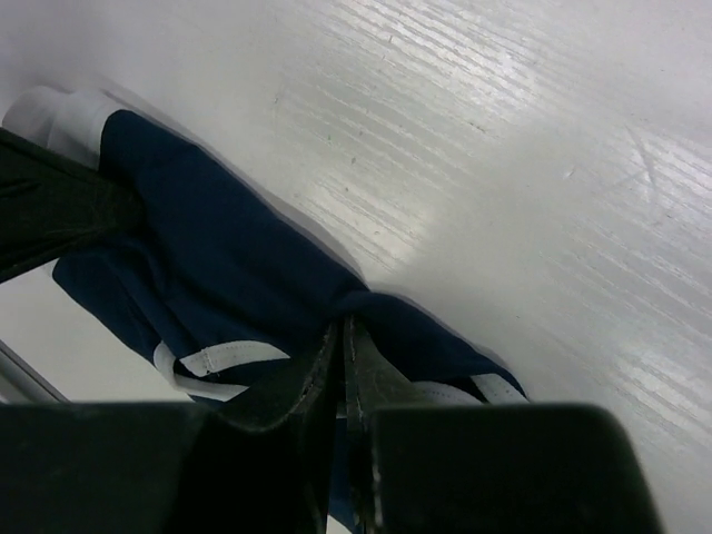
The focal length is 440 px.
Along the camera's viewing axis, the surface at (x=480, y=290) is 130mm out.
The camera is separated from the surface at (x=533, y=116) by 114mm.
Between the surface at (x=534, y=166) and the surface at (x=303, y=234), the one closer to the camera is the surface at (x=534, y=166).
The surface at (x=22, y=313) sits 210mm from the camera.
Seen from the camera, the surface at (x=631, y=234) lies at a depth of 113mm.
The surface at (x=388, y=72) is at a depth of 124mm.
